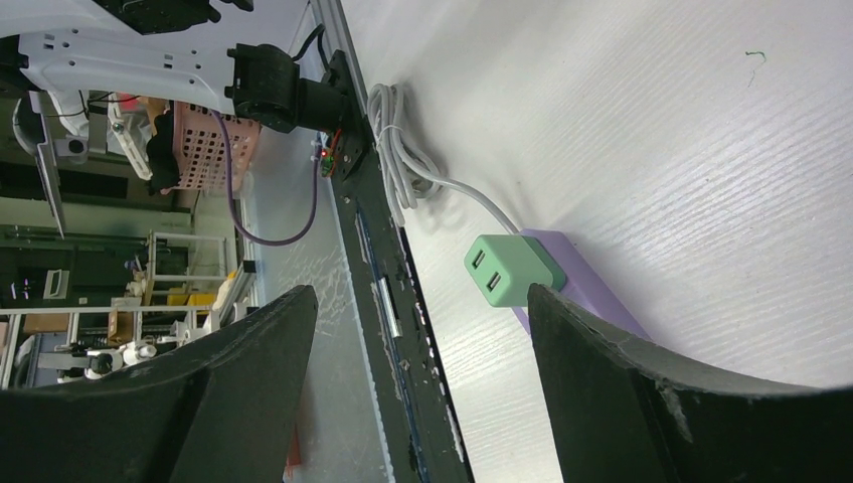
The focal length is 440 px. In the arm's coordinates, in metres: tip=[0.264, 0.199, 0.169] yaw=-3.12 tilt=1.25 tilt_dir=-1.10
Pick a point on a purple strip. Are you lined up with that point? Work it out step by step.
Purple strip: pixel (577, 283)
Where the gripper would land if lowered vertically: (650, 296)
Gap right in the image ≈ -0.028 m
Gap up in the image ≈ 0.008 m
Image right, in the arm's axes = (cos(yaw), sin(yaw)) = (cos(-3.12), sin(-3.12)) = (-1.000, -0.022)
Image up, in the arm's axes = (-sin(yaw), cos(yaw)) = (0.022, -1.000)
Move = gap right * image right + gap up * image up = -0.028 * (-1.000, -0.022) + 0.008 * (0.022, -1.000) = (0.028, -0.007) m
Target = tip + move = (0.264, 0.199) + (0.028, -0.007) = (0.292, 0.192) m
Distance to move = sqrt(0.028^2 + (-0.007)^2) = 0.029 m
Lined up (within 0.02 m)? 0.029 >= 0.02, so no
